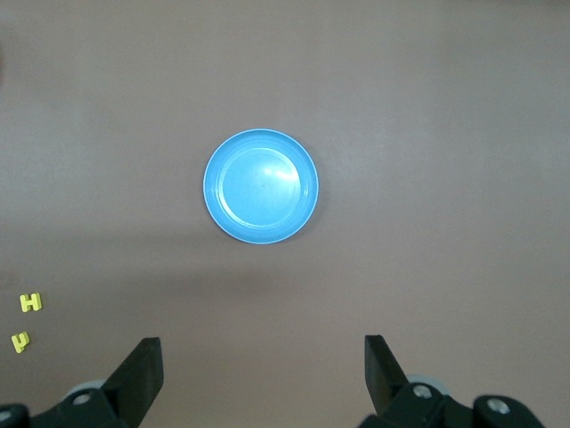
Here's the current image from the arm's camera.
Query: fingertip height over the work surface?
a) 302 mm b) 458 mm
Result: b
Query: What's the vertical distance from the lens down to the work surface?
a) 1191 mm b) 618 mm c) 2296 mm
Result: b
